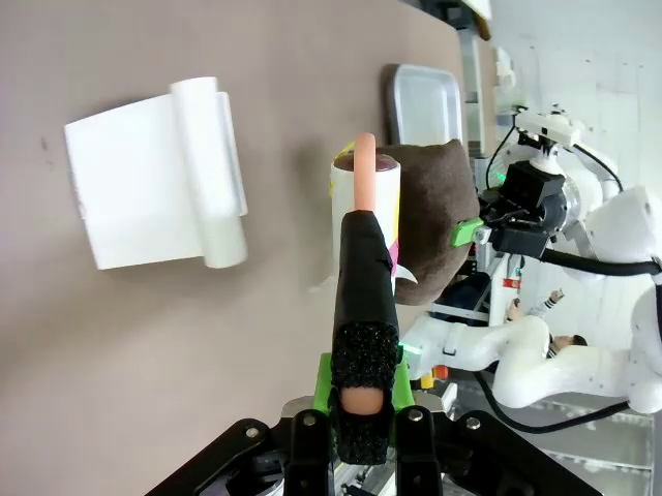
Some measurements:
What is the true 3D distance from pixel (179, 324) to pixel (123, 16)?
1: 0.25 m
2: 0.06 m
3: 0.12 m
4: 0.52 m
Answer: 1
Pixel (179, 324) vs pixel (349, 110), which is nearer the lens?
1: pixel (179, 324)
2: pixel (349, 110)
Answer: 1
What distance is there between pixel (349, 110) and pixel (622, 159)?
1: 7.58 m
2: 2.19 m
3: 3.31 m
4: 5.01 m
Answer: 3
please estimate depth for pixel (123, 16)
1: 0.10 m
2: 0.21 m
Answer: 2
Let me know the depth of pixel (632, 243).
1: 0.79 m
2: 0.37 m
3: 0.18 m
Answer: 2
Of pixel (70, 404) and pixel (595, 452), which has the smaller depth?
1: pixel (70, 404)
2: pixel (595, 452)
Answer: 1
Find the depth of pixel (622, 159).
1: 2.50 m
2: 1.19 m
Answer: 1
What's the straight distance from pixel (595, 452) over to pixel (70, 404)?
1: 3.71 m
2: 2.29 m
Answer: 1
